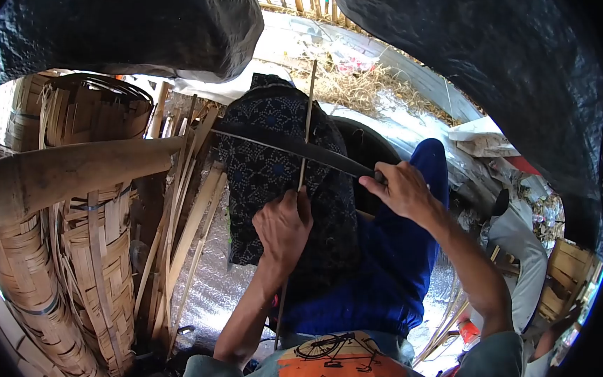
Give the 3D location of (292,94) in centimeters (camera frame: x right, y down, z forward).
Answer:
(-1.4, -16.6, 35.8)

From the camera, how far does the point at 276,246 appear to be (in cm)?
30.1

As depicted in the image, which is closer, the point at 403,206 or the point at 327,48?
the point at 403,206

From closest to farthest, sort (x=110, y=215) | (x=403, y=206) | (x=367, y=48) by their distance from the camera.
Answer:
(x=403, y=206), (x=110, y=215), (x=367, y=48)

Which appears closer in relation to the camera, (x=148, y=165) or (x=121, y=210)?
(x=148, y=165)

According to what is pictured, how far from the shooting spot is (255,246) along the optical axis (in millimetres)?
346

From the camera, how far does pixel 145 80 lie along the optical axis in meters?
0.948

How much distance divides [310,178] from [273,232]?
0.108m

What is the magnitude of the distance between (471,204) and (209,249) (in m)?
1.233

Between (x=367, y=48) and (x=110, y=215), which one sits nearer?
(x=110, y=215)

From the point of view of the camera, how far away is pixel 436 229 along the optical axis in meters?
0.290

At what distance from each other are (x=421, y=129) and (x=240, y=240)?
3.266 feet

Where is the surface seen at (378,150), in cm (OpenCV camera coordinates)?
(24.0, -11.3, 62.7)

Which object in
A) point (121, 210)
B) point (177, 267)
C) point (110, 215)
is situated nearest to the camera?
point (110, 215)

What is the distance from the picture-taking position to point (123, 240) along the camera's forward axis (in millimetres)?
430

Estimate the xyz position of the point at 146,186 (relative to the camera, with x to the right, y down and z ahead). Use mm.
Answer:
(-466, 0, 528)

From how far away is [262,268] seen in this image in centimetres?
31.2

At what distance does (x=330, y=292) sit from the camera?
0.322 m

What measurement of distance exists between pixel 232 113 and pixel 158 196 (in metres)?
0.385

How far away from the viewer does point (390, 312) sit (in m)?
0.299

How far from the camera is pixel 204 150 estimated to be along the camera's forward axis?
0.467 meters

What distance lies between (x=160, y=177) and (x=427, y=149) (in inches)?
28.89

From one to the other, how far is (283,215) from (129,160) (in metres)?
0.292
